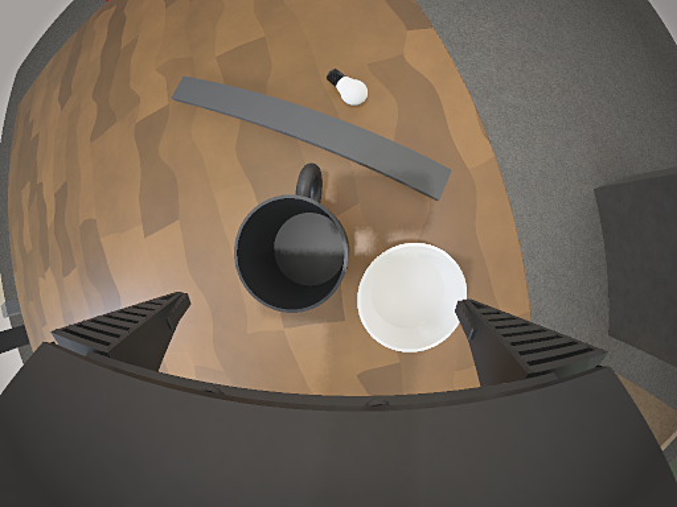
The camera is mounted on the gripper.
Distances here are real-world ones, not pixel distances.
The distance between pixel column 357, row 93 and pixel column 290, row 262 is 15.4 centimeters.
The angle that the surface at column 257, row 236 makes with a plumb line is 3°.
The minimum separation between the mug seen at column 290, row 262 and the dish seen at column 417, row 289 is 1.3 centimeters.
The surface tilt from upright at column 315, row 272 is 90°.
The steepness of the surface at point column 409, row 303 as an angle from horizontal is 0°.
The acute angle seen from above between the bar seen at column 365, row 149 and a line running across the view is 25°.
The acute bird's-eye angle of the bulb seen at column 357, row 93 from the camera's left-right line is 47°.
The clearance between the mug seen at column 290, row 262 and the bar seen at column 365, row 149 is 3.0 centimeters.
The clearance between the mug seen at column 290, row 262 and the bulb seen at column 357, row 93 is 7.1 centimeters.
